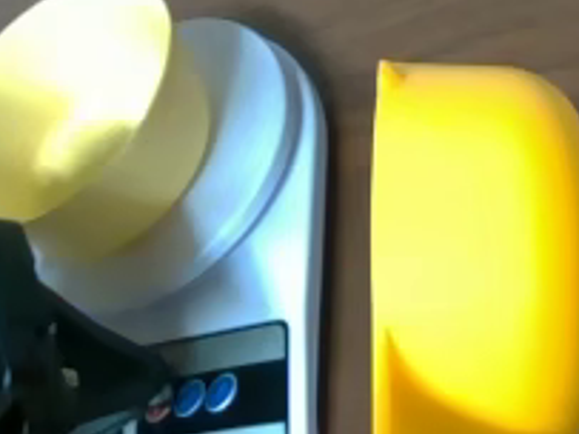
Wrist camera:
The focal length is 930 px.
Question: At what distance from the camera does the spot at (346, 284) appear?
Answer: 36.1cm.

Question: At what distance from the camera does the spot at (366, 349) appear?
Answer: 34.1cm.

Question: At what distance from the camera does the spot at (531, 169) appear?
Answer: 10.2cm.

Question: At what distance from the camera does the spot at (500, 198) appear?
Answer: 10.0cm.

